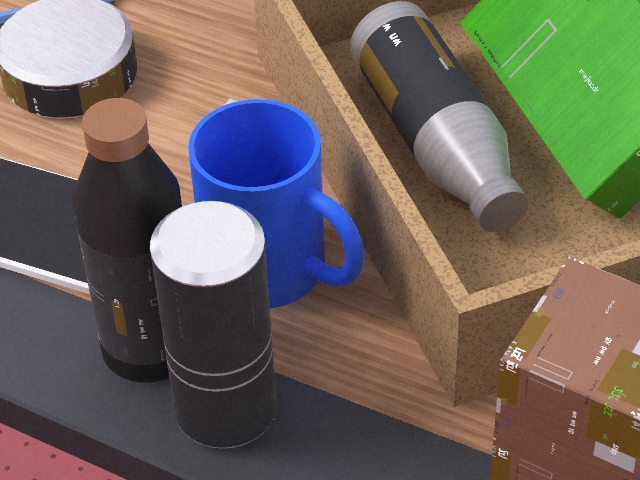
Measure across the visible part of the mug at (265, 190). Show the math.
Physical size ≈ 11.3 cm
Opposite edges: (231, 103), (306, 293)
Size in pixels = √((306 - 231)² + (293 - 103)²) = 204 px
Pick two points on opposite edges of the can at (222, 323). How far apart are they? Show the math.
Physical size ≈ 5.2 cm
Opposite edges: (162, 328), (270, 320)
Size in pixels = √((270 - 162)² + (328 - 320)²) = 108 px
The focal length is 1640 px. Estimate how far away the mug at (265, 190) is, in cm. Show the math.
Distance from the camera = focal length · physical size / size in pixels = 1640 · 11.3 / 204 = 90.8 cm
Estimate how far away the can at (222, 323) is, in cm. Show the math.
Distance from the camera = focal length · physical size / size in pixels = 1640 · 5.2 / 108 = 79.0 cm
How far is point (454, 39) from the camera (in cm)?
104.4
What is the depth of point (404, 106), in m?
0.945
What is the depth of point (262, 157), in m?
0.906
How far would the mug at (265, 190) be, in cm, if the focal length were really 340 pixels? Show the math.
Distance from the camera = focal length · physical size / size in pixels = 340 · 11.3 / 204 = 18.8 cm
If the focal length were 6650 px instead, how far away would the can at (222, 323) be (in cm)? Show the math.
Distance from the camera = focal length · physical size / size in pixels = 6650 · 5.2 / 108 = 320.2 cm
